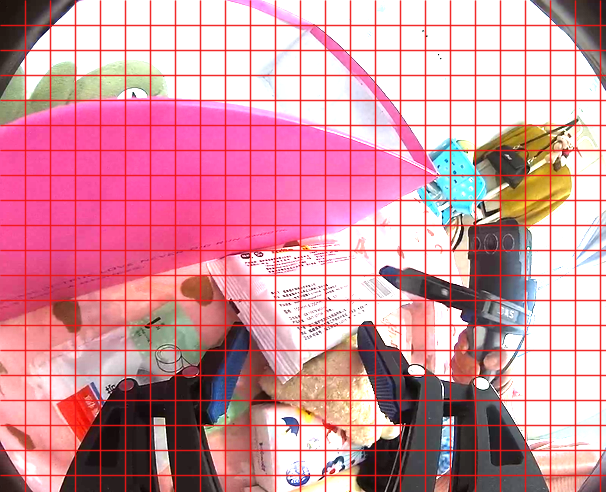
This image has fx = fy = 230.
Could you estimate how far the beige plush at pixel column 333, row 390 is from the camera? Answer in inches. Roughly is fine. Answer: 4
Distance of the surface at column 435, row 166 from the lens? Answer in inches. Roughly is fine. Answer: 28
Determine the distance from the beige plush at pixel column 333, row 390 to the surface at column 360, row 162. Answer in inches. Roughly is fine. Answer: 4
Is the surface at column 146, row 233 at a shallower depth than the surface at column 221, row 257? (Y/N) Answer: Y
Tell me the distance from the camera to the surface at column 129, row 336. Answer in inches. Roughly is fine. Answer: 3
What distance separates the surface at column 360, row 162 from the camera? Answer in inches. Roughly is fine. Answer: 3
